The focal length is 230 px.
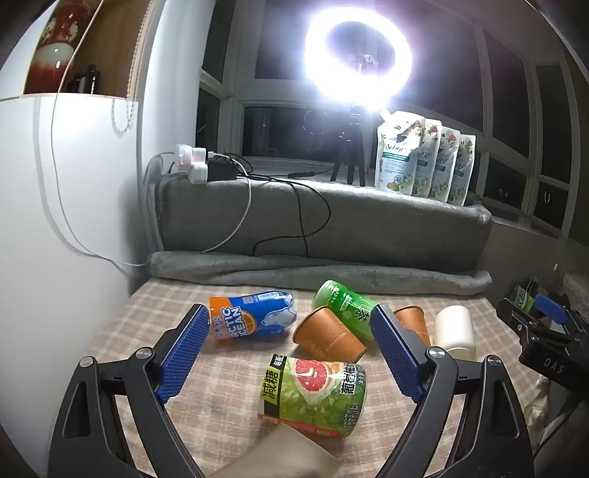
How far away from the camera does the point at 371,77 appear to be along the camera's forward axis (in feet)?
1.336

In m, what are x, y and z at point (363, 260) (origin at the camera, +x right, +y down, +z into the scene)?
(0.157, 0.033, 0.471)

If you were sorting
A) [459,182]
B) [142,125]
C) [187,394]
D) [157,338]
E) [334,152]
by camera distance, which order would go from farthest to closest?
[334,152] → [459,182] → [142,125] → [157,338] → [187,394]

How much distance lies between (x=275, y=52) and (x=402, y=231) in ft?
3.640

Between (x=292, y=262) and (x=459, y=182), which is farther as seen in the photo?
(x=459, y=182)

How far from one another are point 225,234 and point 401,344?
42.9cm

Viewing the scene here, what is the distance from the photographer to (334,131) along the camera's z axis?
1090 mm

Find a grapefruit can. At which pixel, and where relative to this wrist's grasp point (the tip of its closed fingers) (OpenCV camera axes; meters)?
(313, 395), offset (0.020, 0.098, 0.036)

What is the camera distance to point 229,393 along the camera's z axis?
0.226 m

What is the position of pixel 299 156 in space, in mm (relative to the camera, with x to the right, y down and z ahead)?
(49, -474, 1159)

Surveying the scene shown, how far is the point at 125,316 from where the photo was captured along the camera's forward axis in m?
0.309

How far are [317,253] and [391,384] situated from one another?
294 millimetres

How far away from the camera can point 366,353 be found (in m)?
0.303

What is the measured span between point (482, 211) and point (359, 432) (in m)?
0.573

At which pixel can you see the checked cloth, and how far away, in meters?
(228, 386), 0.236 meters

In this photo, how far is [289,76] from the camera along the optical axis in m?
0.929

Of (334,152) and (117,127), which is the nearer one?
(117,127)

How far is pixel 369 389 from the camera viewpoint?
242 mm

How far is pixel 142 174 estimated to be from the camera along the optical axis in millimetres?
418
